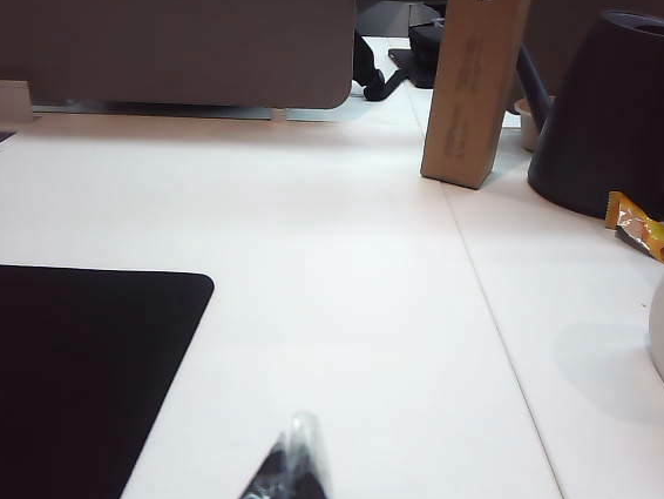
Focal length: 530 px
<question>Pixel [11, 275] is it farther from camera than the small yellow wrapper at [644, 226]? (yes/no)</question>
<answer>No.</answer>
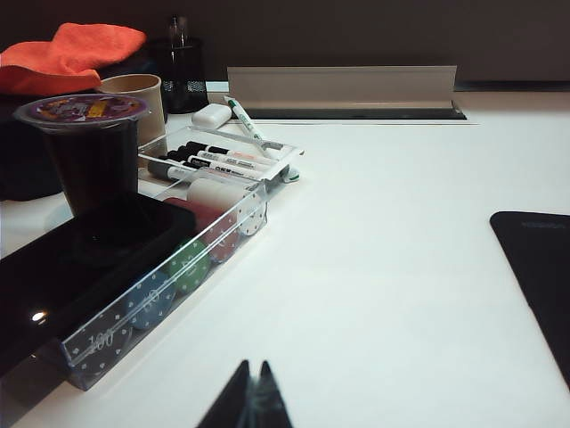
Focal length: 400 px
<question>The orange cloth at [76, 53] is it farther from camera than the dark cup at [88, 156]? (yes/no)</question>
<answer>Yes.</answer>
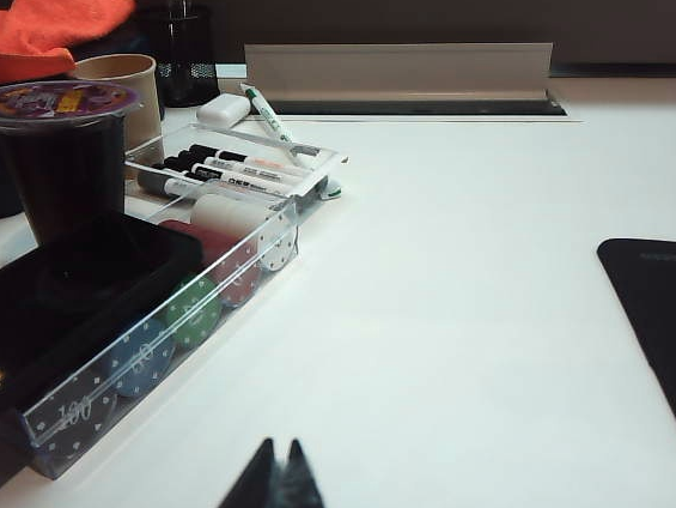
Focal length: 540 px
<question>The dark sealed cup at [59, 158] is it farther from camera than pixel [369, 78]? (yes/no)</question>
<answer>No.</answer>
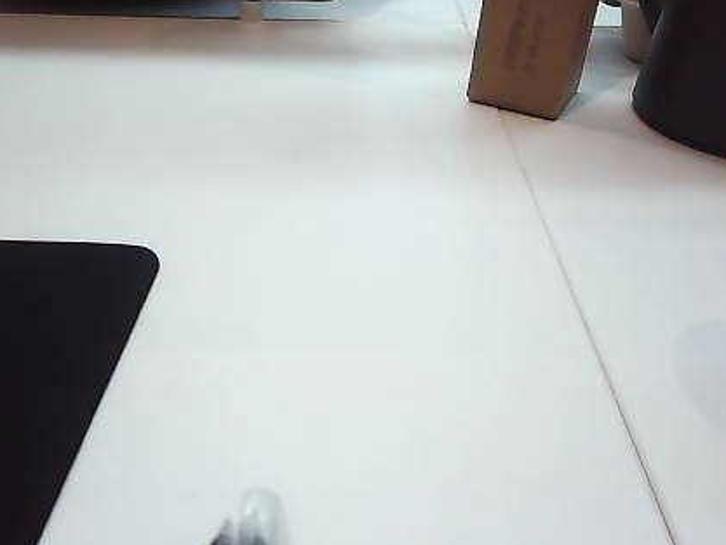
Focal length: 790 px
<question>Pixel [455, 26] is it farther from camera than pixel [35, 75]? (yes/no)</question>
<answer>Yes.</answer>
